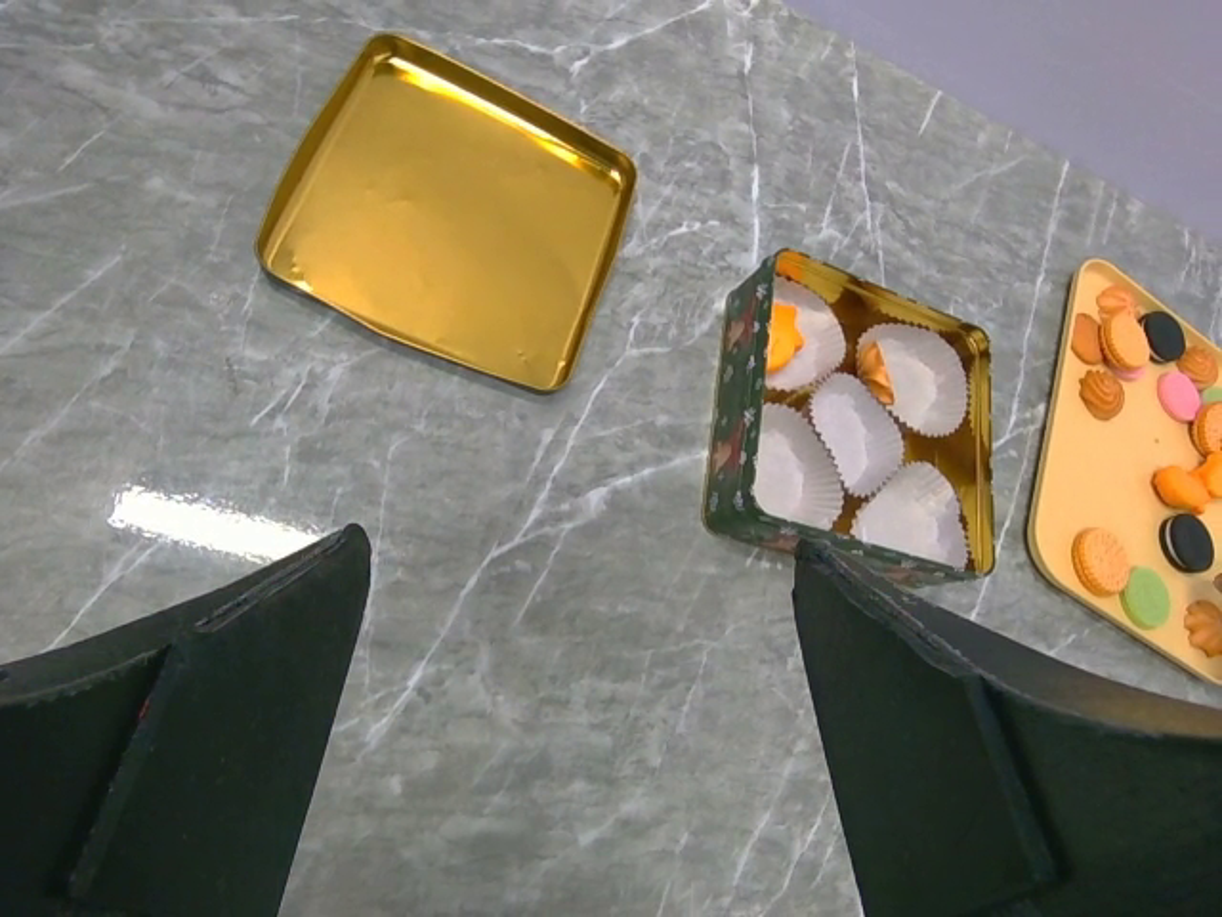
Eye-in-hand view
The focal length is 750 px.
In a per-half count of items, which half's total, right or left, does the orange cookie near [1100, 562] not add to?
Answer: left
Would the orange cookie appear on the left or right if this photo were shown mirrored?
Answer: left
